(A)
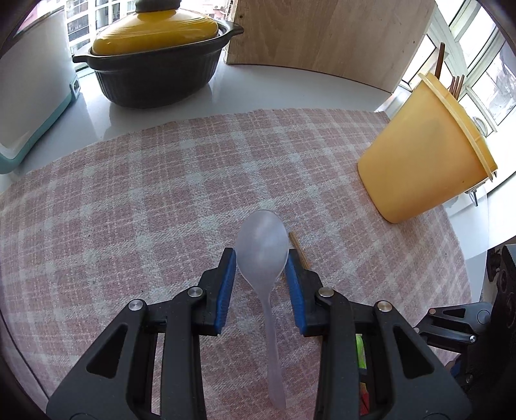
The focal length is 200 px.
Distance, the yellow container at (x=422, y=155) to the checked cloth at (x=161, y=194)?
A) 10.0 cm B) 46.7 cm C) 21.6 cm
C
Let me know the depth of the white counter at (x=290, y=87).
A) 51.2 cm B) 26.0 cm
B
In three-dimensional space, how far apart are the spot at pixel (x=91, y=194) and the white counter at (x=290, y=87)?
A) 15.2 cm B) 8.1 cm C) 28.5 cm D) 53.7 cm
C
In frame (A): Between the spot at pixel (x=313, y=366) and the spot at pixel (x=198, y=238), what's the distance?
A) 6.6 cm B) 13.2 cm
B
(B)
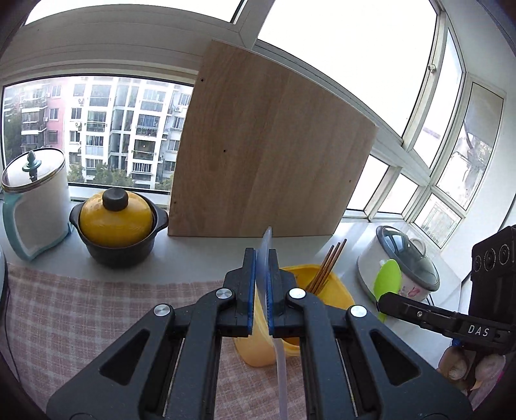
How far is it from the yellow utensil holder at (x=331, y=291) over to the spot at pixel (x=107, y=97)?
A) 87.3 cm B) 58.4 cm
B
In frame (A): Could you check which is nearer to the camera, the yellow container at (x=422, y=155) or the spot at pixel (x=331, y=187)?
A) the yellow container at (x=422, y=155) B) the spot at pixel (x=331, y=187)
A
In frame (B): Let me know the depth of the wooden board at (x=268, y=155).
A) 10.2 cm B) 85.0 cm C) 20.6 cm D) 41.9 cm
D
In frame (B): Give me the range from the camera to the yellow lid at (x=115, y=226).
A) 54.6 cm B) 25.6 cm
B
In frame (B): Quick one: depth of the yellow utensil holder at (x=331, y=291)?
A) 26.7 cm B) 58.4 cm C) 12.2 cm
A
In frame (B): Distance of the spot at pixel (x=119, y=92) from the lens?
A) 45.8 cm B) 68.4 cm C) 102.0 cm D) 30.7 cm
D
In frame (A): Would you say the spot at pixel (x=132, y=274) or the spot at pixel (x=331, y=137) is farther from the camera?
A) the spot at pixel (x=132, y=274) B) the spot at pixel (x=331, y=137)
B
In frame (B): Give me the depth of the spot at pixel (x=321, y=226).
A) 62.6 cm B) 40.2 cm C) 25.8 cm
A
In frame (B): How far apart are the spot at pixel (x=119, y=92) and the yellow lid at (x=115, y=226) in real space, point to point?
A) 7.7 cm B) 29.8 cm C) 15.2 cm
B
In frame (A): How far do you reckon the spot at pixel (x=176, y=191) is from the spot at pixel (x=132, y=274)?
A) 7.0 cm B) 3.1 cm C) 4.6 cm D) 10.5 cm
A
